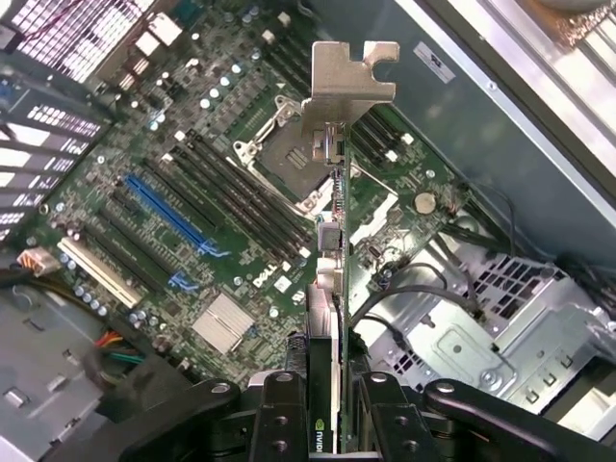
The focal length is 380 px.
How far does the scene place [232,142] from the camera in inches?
13.43

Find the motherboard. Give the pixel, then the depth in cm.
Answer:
(222, 173), 34.2 cm

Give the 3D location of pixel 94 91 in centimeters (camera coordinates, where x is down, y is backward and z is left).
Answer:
(-11.8, -31.0, 17.5)

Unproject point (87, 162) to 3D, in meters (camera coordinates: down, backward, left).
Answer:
(-0.066, -0.341, 0.200)

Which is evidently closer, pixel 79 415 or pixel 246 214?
pixel 79 415

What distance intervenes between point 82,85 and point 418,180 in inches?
11.58

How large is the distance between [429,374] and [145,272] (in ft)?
0.877

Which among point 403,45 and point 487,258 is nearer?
point 403,45

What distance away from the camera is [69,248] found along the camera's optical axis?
33.3 centimetres

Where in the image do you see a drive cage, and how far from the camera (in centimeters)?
(480,336), 28.2 centimeters

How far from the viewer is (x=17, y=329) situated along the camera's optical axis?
0.918 ft

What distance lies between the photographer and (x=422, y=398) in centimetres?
10.3

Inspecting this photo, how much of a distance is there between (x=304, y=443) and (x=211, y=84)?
0.326 metres

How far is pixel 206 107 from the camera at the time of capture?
33.1 centimetres

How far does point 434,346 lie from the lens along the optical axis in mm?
282

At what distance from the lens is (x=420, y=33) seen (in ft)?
0.714

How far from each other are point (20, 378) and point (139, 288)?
0.378 ft

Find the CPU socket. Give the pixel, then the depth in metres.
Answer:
[284,154], 0.342 metres

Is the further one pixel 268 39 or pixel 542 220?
pixel 268 39

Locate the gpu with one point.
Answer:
[331, 288]

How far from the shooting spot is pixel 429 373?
31.7 centimetres
